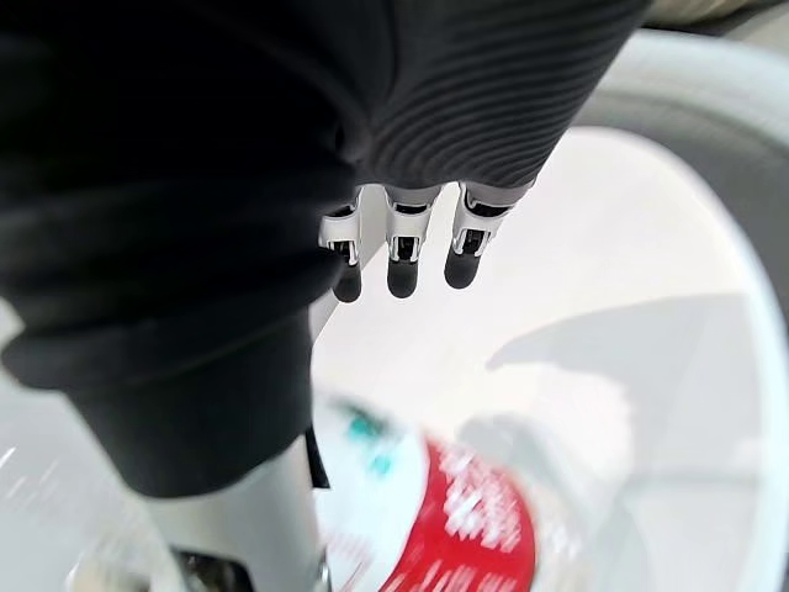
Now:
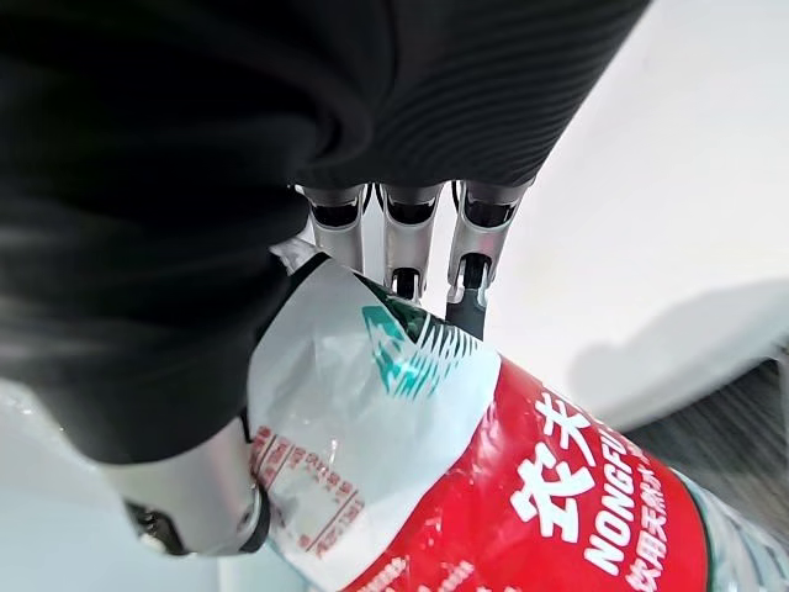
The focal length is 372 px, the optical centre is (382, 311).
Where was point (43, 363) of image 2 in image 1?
on the gripper
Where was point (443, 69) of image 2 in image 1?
on the gripper
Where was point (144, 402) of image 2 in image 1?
on the gripper
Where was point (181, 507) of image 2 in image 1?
on the gripper
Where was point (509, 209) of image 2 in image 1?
on the gripper
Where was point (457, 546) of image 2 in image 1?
out of view
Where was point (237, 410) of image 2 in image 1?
on the gripper
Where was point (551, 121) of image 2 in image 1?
on the gripper
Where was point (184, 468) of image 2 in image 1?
on the gripper
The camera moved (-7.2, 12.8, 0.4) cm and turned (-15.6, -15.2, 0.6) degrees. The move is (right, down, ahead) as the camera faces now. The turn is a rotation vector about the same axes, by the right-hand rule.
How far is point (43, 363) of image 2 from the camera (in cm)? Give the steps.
Match in image 1: it moves with the camera, so can't triangulate
Estimated depth: about 4.6 cm
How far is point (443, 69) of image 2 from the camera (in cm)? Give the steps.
Match in image 1: it moves with the camera, so can't triangulate
Estimated depth: about 4.9 cm
